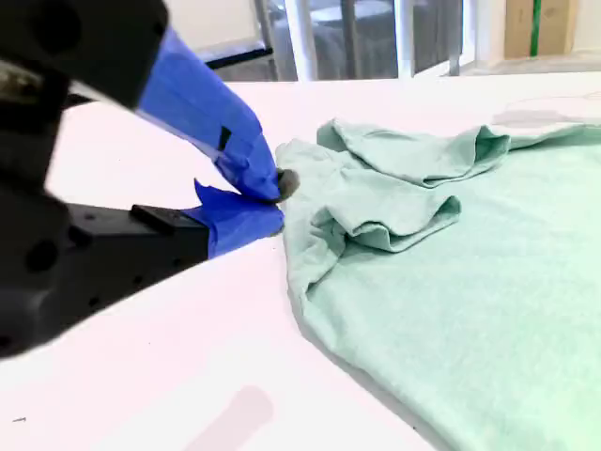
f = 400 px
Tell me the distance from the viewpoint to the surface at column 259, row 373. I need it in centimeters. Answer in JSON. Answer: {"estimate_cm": 14.9}
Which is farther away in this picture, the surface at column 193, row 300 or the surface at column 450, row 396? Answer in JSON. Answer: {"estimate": "surface at column 193, row 300"}
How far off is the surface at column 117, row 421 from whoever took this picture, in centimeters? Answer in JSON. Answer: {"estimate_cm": 13.9}
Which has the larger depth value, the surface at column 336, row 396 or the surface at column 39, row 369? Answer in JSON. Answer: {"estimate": "surface at column 39, row 369"}
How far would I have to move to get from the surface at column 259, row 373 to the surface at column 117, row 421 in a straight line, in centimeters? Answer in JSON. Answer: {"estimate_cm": 4.8}
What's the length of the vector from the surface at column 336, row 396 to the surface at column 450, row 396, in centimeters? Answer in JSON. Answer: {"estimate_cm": 3.6}
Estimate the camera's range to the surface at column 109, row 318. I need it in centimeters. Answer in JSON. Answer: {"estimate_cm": 19.7}
